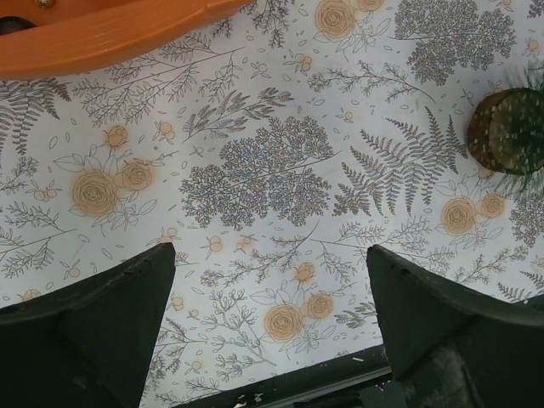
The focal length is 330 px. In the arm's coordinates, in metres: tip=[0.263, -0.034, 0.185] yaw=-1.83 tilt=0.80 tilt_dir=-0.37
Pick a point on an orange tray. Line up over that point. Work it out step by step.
Orange tray: at (80, 36)
Spot straight below the gripper: (249, 214)
Gap right in the picture ≈ -0.105 m
Gap up in the picture ≈ 0.115 m
Picture right, in the arm's axes = (cos(yaw), sin(yaw)) = (cos(-1.83), sin(-1.83)) = (-0.256, -0.967)
Picture up, in the arm's axes = (-sin(yaw), cos(yaw)) = (0.967, -0.256)
Move = gap right · picture right + gap up · picture up = -0.105 · (-0.256, -0.967) + 0.115 · (0.967, -0.256) = (0.138, 0.072) m
Goal = tip + move = (0.263, -0.034) + (0.138, 0.072) = (0.401, 0.038) m
Distance to move = √(0.138² + 0.072²) = 0.156 m
Lined up before the move (within 0.02 m)? 0.156 ≥ 0.02, so no
